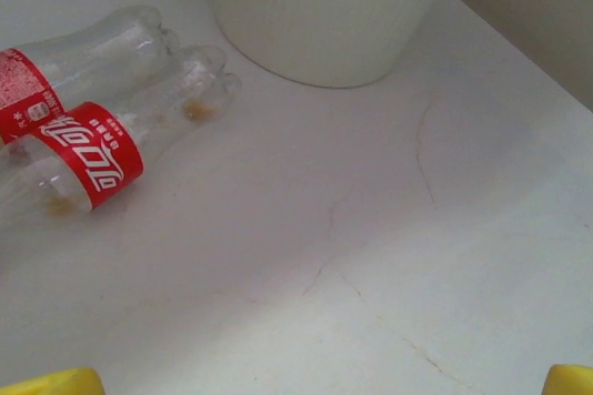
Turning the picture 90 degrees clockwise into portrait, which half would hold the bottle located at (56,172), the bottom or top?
Top
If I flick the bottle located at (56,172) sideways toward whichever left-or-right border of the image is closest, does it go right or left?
Left
